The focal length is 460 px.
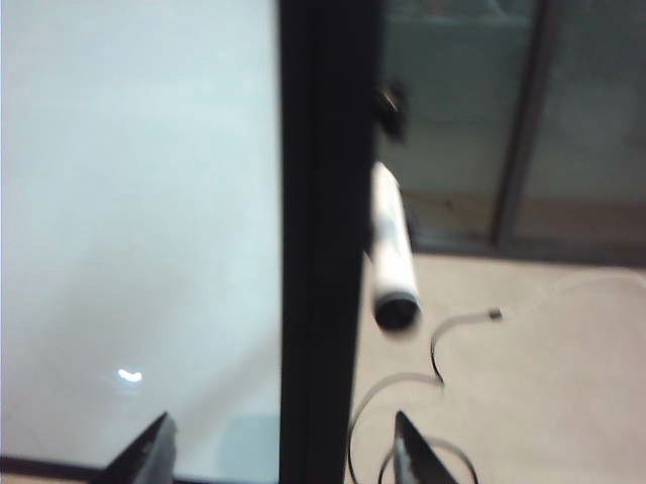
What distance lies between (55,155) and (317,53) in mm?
117

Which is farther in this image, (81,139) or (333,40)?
(81,139)

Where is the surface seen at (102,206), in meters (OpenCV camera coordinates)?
(-0.097, -0.015, 0.198)

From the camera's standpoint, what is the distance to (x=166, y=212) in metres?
0.197

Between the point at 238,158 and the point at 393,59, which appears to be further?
the point at 393,59

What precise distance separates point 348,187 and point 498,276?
1.762 m

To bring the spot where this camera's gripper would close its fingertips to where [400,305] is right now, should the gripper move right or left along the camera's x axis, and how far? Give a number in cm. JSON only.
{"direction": "right", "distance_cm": 3.2}

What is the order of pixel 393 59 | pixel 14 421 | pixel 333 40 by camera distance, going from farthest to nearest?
pixel 393 59 > pixel 14 421 > pixel 333 40

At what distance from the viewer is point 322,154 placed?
0.166 m

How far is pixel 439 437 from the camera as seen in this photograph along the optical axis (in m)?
1.133

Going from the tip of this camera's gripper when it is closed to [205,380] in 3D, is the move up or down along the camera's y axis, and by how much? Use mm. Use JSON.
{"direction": "down", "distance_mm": 36}

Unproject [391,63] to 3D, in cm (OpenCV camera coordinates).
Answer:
(20.8, -59.5, 154.1)

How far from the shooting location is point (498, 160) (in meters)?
1.689

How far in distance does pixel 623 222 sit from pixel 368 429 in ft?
4.348

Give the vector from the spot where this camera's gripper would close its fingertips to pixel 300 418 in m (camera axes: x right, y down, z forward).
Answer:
(-0.006, 0.056, 0.144)

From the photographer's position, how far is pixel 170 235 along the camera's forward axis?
202 millimetres

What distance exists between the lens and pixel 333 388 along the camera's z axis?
0.219 metres

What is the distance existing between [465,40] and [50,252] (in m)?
1.548

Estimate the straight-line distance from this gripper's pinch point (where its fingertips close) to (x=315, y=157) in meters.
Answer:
0.100

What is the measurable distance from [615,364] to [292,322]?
4.953ft

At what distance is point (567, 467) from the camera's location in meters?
1.074

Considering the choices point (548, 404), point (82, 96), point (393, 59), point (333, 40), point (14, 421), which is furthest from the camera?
point (393, 59)

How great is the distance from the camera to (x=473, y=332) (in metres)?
1.494

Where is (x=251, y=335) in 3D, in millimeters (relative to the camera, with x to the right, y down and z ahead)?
(-38, 47, 225)

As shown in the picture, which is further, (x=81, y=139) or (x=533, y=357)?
(x=533, y=357)

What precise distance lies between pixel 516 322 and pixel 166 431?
1.622 meters

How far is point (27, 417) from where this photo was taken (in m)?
0.264
